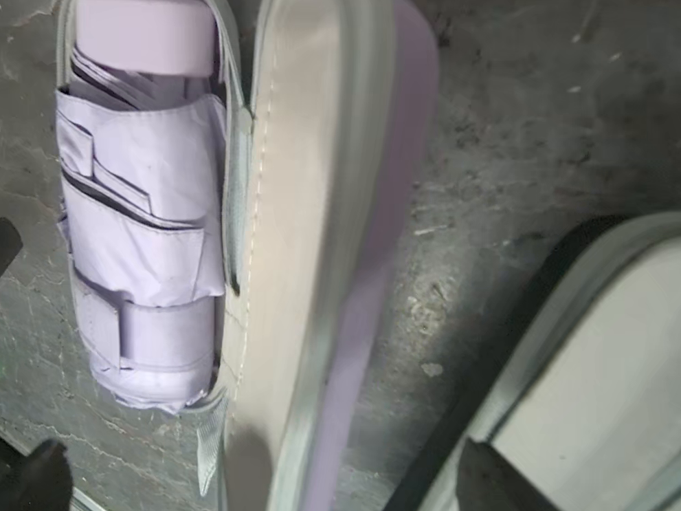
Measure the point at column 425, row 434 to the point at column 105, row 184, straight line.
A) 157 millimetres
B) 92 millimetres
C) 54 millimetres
A
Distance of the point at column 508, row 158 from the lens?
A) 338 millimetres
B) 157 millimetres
B
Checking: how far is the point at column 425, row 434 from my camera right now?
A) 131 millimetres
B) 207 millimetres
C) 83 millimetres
B
